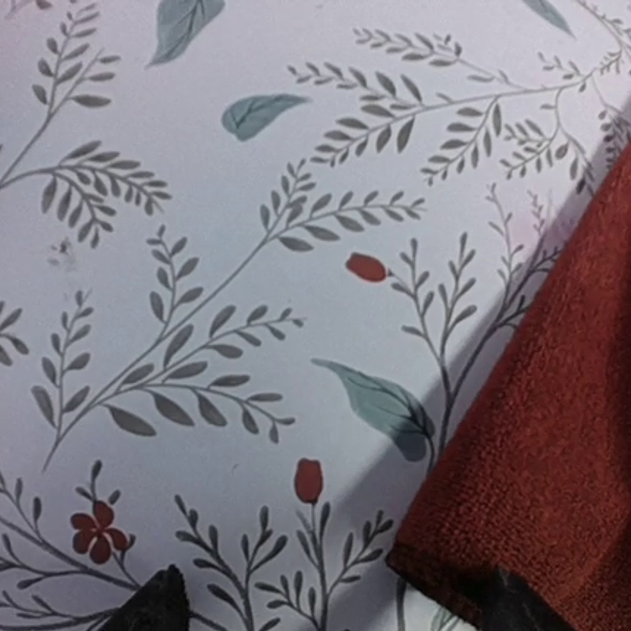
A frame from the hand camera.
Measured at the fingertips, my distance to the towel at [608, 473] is 3 in.
